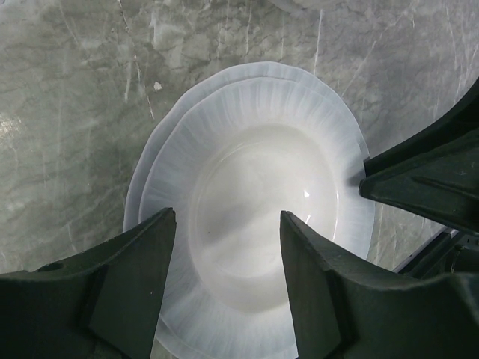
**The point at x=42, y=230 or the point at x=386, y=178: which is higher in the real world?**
The point at x=386, y=178.

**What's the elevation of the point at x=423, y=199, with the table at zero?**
9.4 cm.

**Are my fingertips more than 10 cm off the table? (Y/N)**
N.

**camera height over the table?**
19.1 cm.

